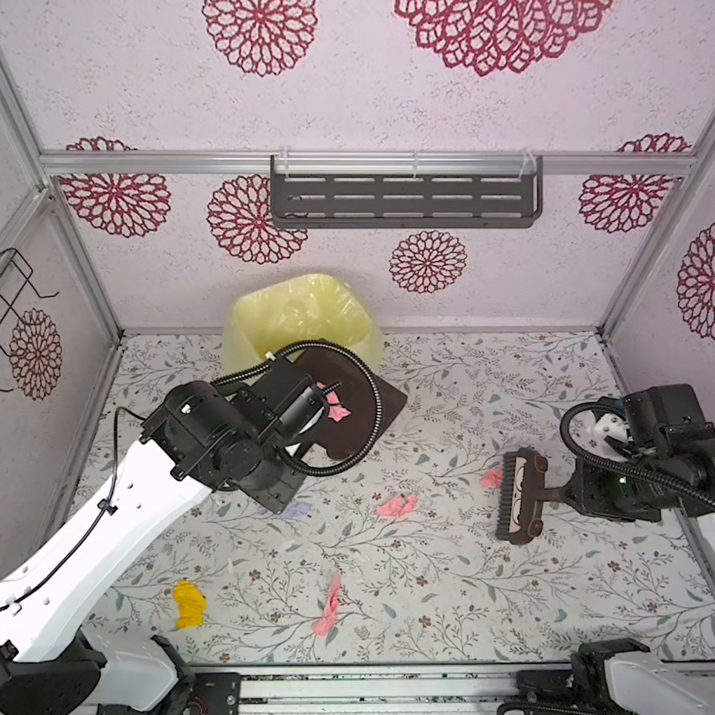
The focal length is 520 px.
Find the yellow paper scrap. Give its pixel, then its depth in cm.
(192, 604), 83.4 cm
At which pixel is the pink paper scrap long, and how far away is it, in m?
(323, 627), 0.814 m
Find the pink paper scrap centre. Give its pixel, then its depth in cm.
(401, 505), 94.6 cm
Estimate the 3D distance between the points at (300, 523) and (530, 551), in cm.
40.6
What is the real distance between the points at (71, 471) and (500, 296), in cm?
100.4
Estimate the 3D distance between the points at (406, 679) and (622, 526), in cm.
47.1
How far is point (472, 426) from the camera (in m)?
1.073
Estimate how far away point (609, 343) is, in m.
1.283
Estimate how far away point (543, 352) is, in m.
1.204
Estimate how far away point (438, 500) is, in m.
0.965
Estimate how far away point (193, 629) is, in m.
0.824
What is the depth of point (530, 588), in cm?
86.5
